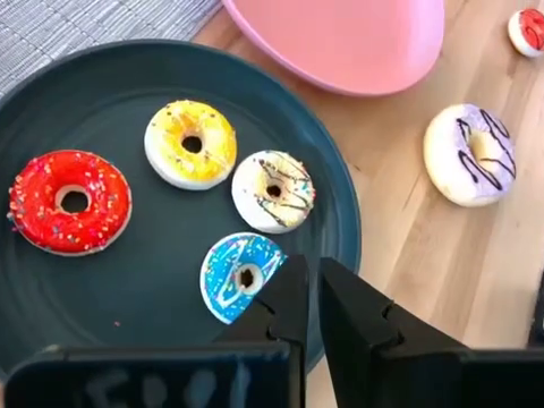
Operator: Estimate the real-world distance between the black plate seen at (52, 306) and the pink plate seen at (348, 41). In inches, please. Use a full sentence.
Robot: The real-world distance between the black plate seen at (52, 306) and the pink plate seen at (348, 41) is approximately 10.1 in.
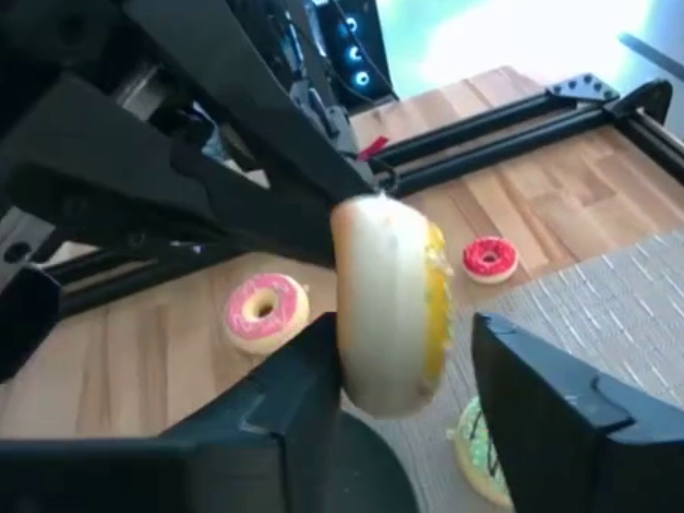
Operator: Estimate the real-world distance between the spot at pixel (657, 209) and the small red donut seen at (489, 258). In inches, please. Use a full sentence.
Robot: The real-world distance between the spot at pixel (657, 209) and the small red donut seen at (489, 258) is approximately 6.9 in.
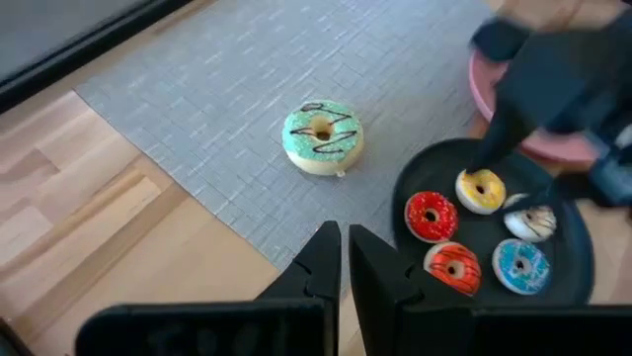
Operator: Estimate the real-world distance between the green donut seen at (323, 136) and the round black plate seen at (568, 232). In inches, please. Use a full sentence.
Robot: The real-world distance between the green donut seen at (323, 136) and the round black plate seen at (568, 232) is approximately 10.3 in.
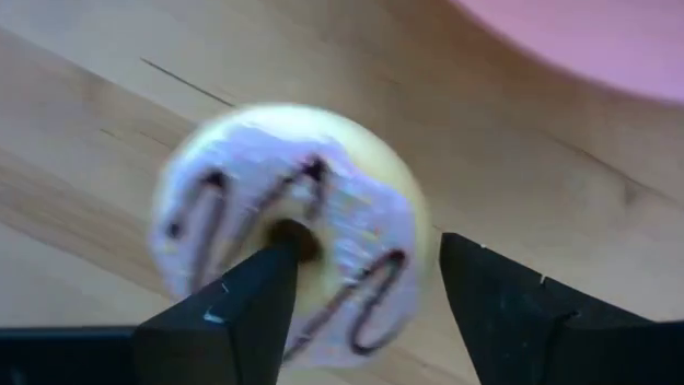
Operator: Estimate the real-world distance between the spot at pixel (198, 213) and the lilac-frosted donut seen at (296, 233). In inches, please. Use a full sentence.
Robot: The real-world distance between the spot at pixel (198, 213) and the lilac-frosted donut seen at (296, 233) is approximately 1.1 in.
